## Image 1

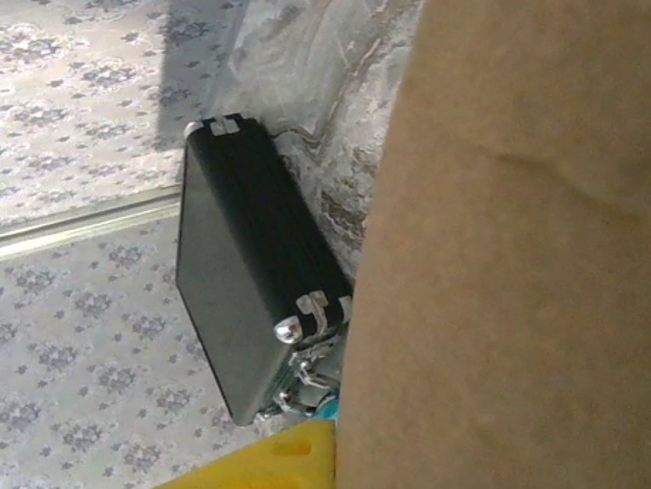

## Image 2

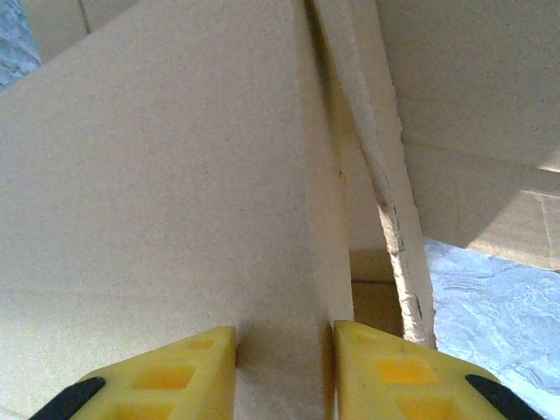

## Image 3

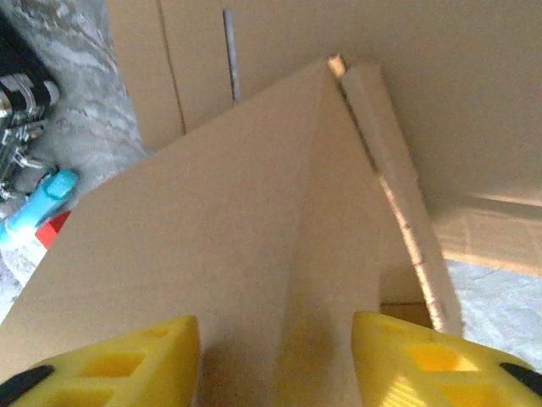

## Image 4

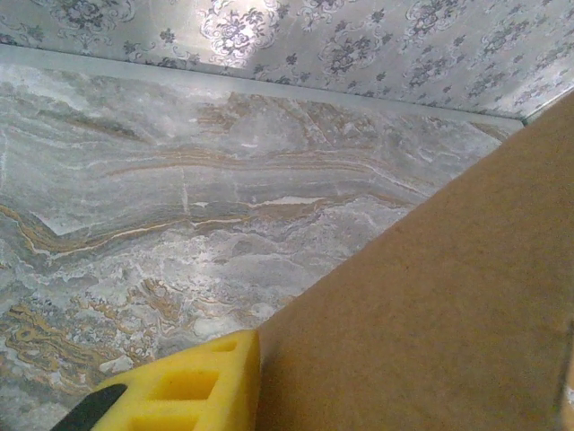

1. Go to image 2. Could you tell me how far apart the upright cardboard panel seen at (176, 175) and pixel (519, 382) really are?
About 228 millimeters
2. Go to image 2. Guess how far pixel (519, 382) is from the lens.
About 202 millimeters
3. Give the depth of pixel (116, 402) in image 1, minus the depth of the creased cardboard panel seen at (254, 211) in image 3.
683 millimeters
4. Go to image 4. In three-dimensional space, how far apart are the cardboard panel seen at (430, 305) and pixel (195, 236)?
About 211 millimeters
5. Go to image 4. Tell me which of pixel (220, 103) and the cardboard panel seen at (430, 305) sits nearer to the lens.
The cardboard panel seen at (430, 305)
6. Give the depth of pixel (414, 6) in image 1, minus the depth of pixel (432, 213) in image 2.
105 millimeters
